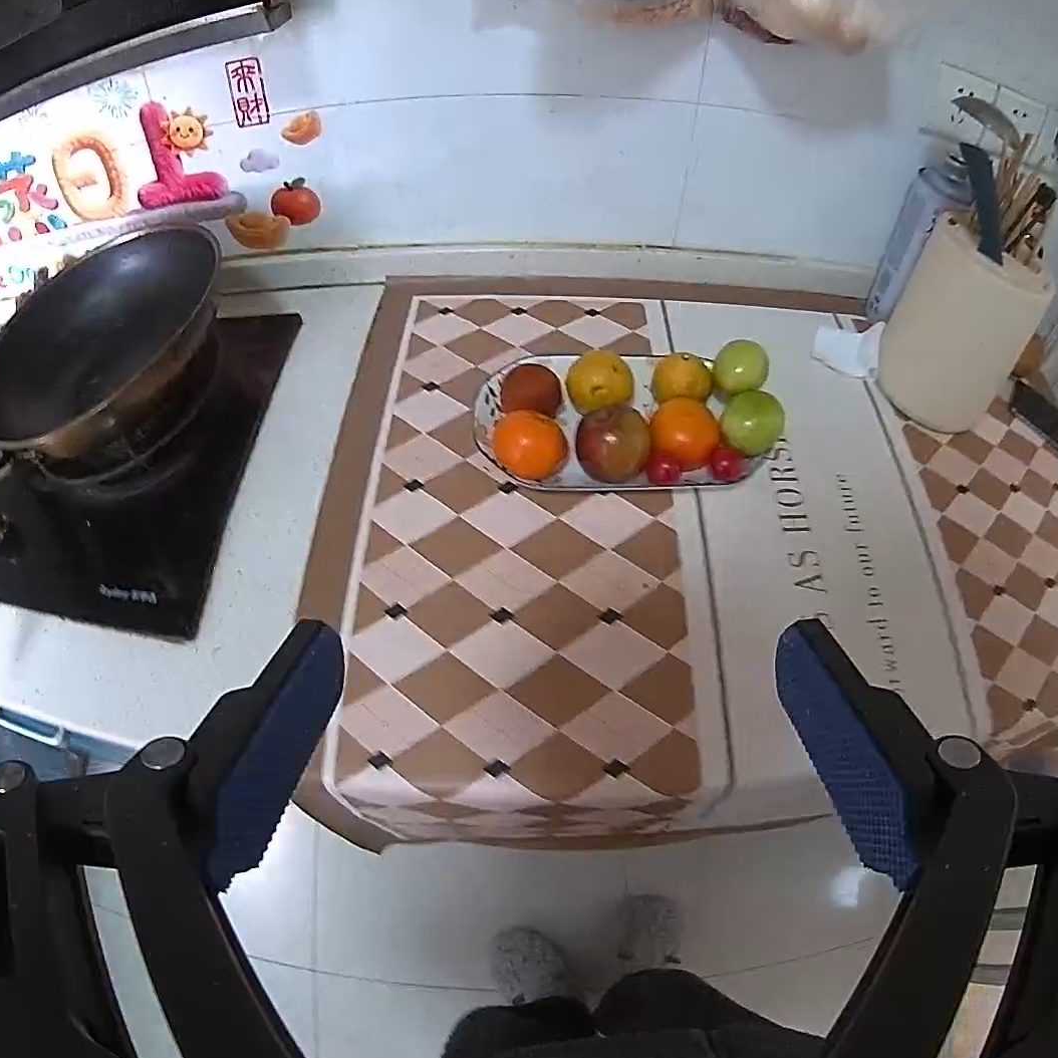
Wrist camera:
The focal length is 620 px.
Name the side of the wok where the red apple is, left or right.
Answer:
right
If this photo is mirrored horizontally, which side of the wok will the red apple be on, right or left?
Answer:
left
